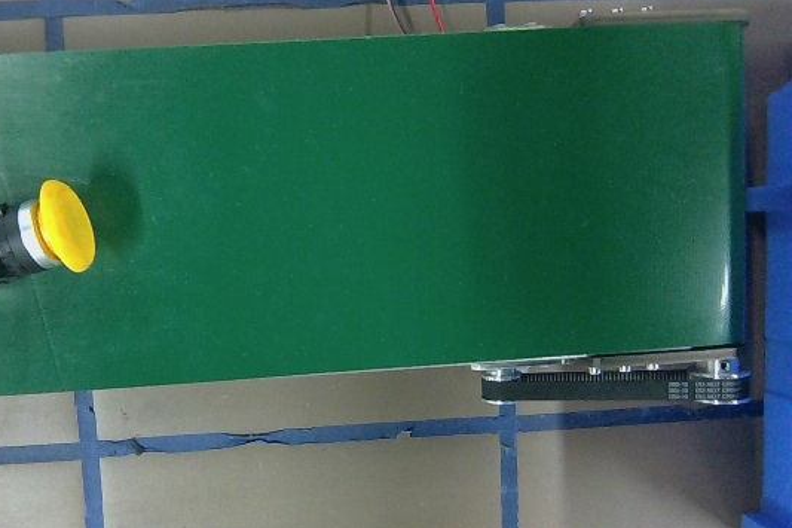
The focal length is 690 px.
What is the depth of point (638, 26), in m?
0.30
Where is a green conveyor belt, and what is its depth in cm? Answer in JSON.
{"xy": [427, 200], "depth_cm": 30.4}
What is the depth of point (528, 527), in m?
0.40
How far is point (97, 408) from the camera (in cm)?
37.7
